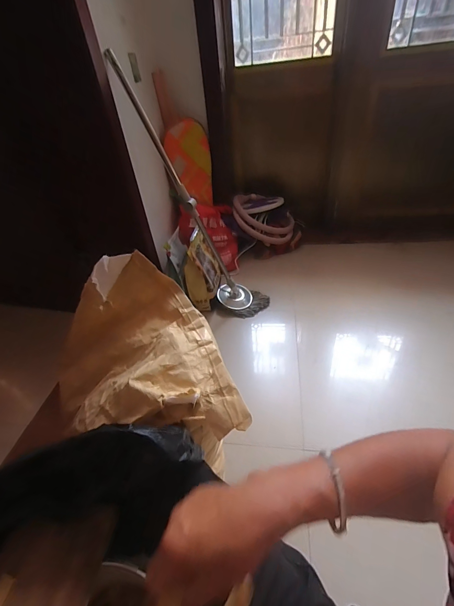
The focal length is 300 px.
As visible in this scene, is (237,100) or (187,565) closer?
(187,565)

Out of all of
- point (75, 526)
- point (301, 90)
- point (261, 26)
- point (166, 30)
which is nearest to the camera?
point (75, 526)

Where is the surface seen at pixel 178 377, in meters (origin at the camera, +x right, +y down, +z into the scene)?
(-0.085, 0.129, 0.518)

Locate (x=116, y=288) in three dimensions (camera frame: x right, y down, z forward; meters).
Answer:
(-0.233, -0.031, 0.628)

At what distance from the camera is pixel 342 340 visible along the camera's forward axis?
97.61 inches

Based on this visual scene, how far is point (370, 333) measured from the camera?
2.372 metres

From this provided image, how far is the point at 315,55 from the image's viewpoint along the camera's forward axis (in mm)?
1432

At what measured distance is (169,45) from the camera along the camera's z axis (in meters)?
1.245

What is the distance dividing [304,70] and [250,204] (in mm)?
683

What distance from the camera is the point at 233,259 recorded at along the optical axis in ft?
5.268

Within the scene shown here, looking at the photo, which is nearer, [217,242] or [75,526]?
[75,526]

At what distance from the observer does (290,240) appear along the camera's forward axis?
1.757 m

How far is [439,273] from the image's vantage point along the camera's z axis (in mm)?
1898

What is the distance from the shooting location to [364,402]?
2.561 metres

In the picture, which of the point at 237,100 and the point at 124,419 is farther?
the point at 237,100

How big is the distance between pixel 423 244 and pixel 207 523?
2119 mm

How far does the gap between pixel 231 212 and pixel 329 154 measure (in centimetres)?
60.3

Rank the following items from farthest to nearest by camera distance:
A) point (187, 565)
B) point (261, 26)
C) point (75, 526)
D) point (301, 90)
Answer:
point (301, 90) → point (261, 26) → point (75, 526) → point (187, 565)

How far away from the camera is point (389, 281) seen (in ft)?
6.913

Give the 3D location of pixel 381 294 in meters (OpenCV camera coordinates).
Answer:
(1.134, -0.059, 2.187)

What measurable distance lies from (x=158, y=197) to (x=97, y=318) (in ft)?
2.742

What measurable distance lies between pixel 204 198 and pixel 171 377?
1228 mm

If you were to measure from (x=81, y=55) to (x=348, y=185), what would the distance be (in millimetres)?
1399
